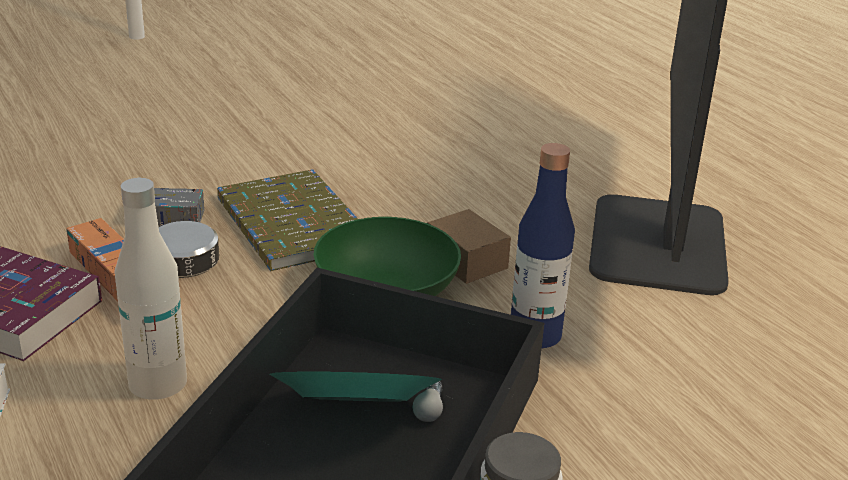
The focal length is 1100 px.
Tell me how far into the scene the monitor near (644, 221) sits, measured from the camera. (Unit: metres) 1.46
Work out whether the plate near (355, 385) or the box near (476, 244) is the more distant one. box
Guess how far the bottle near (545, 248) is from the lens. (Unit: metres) 1.16
